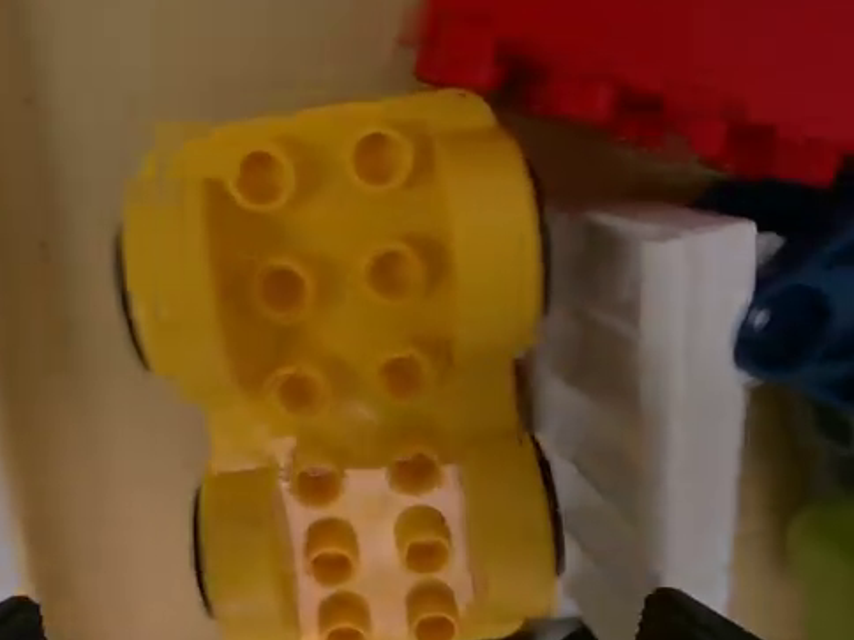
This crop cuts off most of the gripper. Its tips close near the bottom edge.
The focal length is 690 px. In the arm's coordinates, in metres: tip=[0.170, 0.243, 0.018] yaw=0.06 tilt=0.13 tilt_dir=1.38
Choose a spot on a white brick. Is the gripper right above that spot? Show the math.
White brick: pixel (671, 376)
Going straight down, the gripper lands at: (339, 560)
Offset right in the image ≈ 0.046 m
Offset up in the image ≈ 0.033 m
Image right, in the arm's axes = (cos(yaw), sin(yaw)) = (cos(0.06), sin(0.06)) = (0.998, 0.060)
Image up, in the arm's axes = (-sin(yaw), cos(yaw)) = (-0.060, 0.998)
Move = offset right × image right + offset up × image up = 0.046 × (0.998, 0.060) + 0.033 × (-0.060, 0.998) = (0.044, 0.036) m
Goal = tip + move = (0.170, 0.243) + (0.044, 0.036) = (0.214, 0.279) m
Length of the move = √(0.044² + 0.036²) = 0.057 m
Lined up (within 0.02 m)? 0.057 ≥ 0.02, so no
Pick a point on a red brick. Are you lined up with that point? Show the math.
Red brick: pixel (644, 43)
Going straight down, the gripper lands at: (339, 560)
Offset right in the image ≈ 0.041 m
Offset up in the image ≈ 0.076 m
Image right, in the arm's axes = (cos(yaw), sin(yaw)) = (cos(0.06), sin(0.06)) = (0.998, 0.060)
Image up, in the arm's axes = (-sin(yaw), cos(yaw)) = (-0.060, 0.998)
Move = offset right × image right + offset up × image up = 0.041 × (0.998, 0.060) + 0.076 × (-0.060, 0.998) = (0.036, 0.078) m
Goal = tip + move = (0.170, 0.243) + (0.036, 0.078) = (0.206, 0.321) m
Length of the move = √(0.036² + 0.078²) = 0.086 m
Lined up (within 0.02 m)? 0.086 ≥ 0.02, so no
